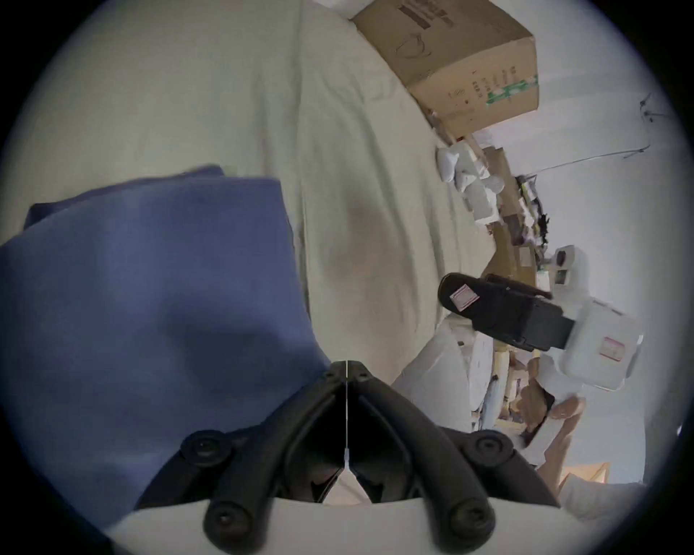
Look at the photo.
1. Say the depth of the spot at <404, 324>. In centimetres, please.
21.1 centimetres.
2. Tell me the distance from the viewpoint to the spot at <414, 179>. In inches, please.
10.9 inches.
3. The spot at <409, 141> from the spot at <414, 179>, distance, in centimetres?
9.9 centimetres.
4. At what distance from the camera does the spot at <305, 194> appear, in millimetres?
147 millimetres.
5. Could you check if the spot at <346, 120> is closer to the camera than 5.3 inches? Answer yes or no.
No.
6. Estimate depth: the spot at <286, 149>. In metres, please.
0.138 metres.
